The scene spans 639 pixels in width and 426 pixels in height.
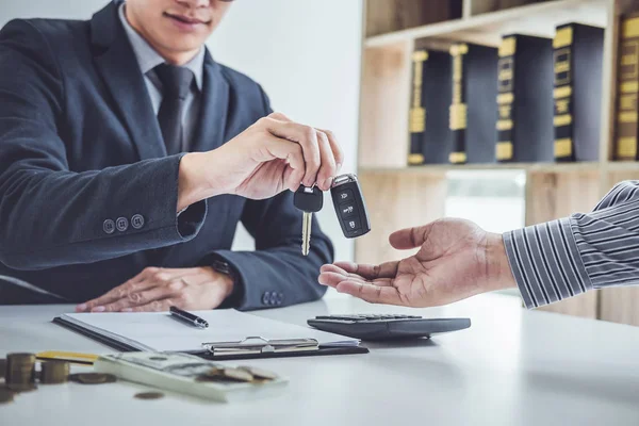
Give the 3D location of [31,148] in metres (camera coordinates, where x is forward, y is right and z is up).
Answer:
(1.50, -0.55, 0.12)

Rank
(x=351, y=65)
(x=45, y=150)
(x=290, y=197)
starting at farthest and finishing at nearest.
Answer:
(x=351, y=65) > (x=290, y=197) > (x=45, y=150)

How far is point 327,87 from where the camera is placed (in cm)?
278

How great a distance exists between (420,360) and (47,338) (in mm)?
525

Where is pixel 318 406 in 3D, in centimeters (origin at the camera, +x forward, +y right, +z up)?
(76, 0, -19)

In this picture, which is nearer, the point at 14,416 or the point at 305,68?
the point at 14,416

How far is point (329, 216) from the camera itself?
9.24ft

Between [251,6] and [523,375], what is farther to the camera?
[251,6]

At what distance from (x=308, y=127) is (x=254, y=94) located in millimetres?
974

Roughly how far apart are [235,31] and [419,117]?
65 cm

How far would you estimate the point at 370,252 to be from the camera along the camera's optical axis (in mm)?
2543

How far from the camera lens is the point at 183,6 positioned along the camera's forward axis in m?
1.87

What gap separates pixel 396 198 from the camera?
2.57 meters

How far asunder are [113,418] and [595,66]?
66.7 inches

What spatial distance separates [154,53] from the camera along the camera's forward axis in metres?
1.89

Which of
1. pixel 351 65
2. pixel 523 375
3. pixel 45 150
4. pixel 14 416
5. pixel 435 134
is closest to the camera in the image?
pixel 14 416

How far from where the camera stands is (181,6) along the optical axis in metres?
1.87

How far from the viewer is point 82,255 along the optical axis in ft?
4.50

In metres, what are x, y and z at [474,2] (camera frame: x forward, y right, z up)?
(2.20, 0.44, 0.59)

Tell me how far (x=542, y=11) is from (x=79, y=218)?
130cm

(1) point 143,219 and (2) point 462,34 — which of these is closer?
(1) point 143,219

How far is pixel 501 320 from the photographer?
1527 mm

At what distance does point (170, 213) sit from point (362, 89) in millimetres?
1383
